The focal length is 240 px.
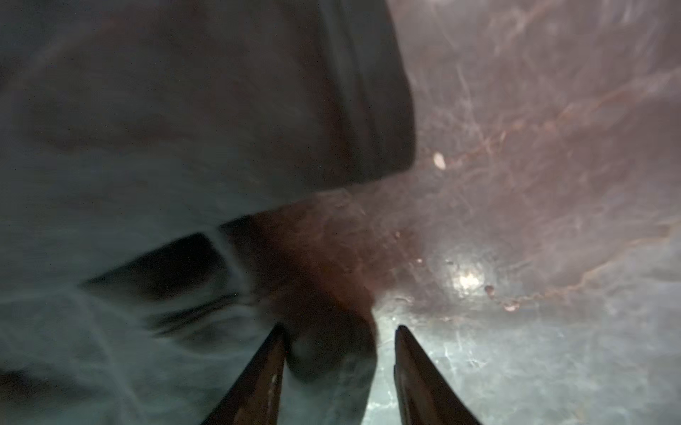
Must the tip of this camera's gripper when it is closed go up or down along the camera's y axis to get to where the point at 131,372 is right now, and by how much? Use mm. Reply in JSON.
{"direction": "down", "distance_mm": 26}

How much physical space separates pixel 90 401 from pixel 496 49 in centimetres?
24.4

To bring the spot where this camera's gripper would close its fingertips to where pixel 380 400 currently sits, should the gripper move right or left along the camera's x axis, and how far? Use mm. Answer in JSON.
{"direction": "right", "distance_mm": 23}

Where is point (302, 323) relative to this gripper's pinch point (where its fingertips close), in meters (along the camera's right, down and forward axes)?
(-0.013, -0.005, 0.006)

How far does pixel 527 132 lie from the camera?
0.087 metres

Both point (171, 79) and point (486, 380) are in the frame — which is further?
point (486, 380)

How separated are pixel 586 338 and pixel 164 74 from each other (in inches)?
6.93

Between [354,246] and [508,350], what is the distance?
7.8 cm

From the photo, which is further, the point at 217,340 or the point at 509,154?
the point at 217,340

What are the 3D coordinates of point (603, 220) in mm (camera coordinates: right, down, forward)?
(98, 5, 87)

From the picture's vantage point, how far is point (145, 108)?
70 mm

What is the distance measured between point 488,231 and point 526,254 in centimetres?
1.7

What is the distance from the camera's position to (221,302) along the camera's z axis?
0.108 metres

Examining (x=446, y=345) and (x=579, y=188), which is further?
(x=446, y=345)

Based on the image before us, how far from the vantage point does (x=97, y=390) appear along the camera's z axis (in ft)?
0.410

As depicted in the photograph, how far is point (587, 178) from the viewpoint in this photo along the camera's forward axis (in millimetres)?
86

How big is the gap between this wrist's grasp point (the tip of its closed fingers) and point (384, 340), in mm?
31

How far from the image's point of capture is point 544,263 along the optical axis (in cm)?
9.4

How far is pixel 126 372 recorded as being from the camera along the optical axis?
11.6 centimetres

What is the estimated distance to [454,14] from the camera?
8.4 centimetres

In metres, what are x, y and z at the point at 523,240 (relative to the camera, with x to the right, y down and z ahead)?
(0.073, 0.013, 0.094)

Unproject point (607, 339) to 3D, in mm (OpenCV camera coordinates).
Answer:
(107, 50, 94)

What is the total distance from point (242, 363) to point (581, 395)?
0.150m

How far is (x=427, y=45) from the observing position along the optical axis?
0.288 ft
